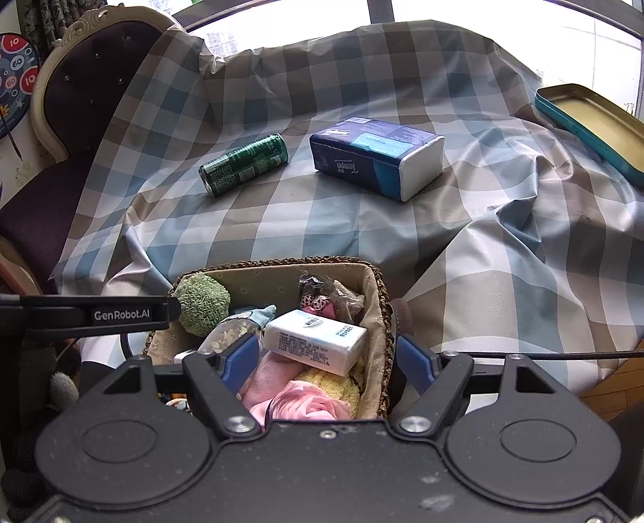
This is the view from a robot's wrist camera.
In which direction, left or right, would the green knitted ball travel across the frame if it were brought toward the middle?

Right.

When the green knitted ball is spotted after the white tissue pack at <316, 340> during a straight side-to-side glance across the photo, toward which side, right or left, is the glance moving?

Left.

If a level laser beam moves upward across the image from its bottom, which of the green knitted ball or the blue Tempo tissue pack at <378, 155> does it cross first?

The green knitted ball.

